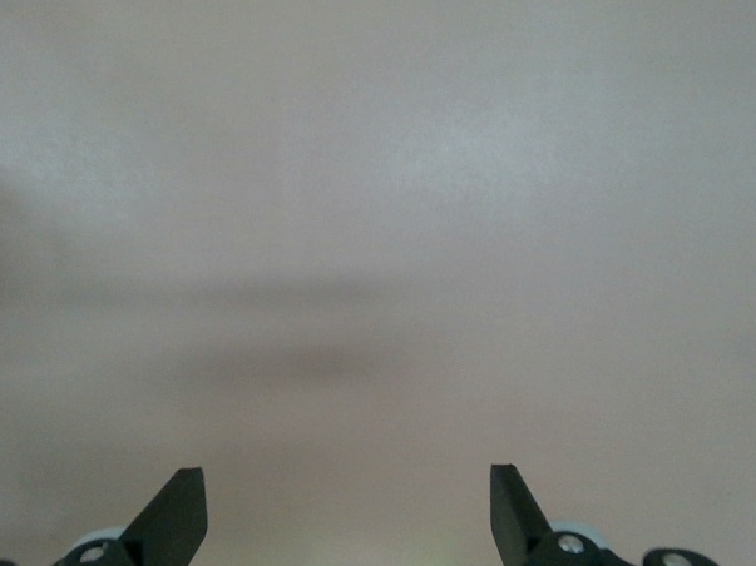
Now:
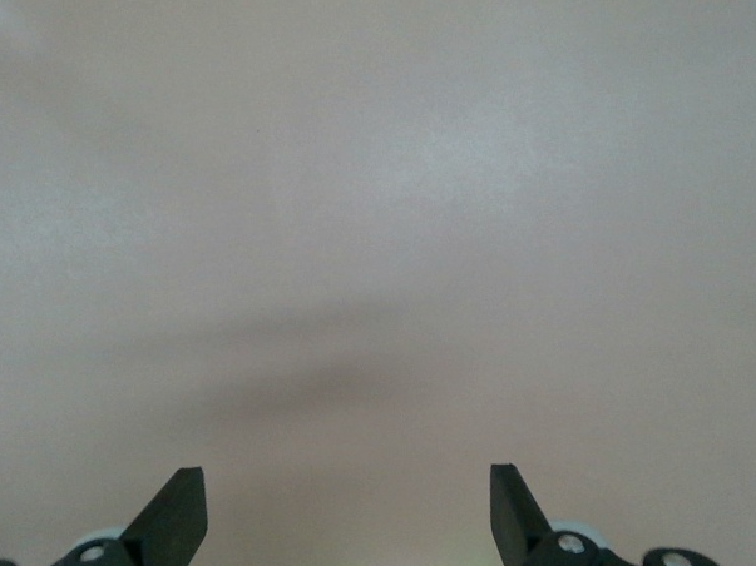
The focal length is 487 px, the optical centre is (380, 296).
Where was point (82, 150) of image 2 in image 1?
[86, 95]
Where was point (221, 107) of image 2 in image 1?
[237, 69]
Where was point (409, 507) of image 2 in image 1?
[379, 501]
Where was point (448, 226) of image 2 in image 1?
[455, 223]
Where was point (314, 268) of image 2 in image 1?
[313, 249]
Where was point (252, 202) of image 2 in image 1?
[258, 173]
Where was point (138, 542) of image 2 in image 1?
on the gripper
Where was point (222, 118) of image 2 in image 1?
[237, 81]
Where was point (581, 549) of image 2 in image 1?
on the gripper
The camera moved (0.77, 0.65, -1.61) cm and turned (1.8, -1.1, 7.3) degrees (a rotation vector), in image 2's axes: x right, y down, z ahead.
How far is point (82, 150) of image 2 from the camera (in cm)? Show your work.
Match in image 1: (86, 95)
Lens distortion: small
Corrected for the turn = (86, 95) rotated by (-1.8, 1.1, -7.3) degrees = (80, 152)
Parallax in x = 80 - 82 = -2 px, too small to triangulate
Depth ~ 61.6 cm
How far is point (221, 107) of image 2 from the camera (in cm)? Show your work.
Match in image 1: (237, 69)
Lens distortion: small
Corrected for the turn = (237, 69) rotated by (-1.8, 1.1, -7.3) degrees = (223, 108)
Parallax in x = 223 - 221 = 2 px, too small to triangulate
Depth ~ 60.2 cm
